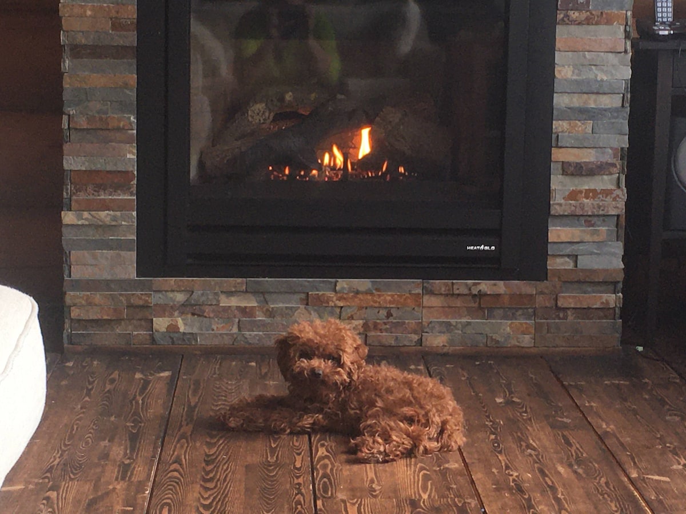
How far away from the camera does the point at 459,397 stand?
2.11m

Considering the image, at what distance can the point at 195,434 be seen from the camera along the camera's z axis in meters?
1.83

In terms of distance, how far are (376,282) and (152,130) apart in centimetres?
73

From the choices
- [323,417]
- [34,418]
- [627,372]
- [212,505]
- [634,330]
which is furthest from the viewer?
[634,330]

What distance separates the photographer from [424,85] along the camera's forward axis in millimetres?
2449

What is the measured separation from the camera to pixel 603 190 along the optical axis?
2447 mm

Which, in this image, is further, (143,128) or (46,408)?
(143,128)

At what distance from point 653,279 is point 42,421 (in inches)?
65.8

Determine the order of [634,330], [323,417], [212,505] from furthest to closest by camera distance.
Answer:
[634,330], [323,417], [212,505]

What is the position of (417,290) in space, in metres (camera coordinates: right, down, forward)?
(0.20, 0.09, 2.48)

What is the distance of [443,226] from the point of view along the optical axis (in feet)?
7.97

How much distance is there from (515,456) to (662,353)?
1.00 m

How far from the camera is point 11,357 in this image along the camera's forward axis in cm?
114

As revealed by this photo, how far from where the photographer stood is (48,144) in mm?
2781

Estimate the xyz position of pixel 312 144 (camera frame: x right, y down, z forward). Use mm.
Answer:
(-82, -308, 2457)

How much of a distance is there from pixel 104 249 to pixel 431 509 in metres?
1.31

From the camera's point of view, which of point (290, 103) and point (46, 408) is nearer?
point (46, 408)

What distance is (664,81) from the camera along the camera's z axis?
2.42 metres

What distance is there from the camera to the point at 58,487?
156cm

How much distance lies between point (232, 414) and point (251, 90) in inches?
38.1

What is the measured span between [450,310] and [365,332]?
247 mm

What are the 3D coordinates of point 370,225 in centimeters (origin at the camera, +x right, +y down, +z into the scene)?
(8, -9, 243)
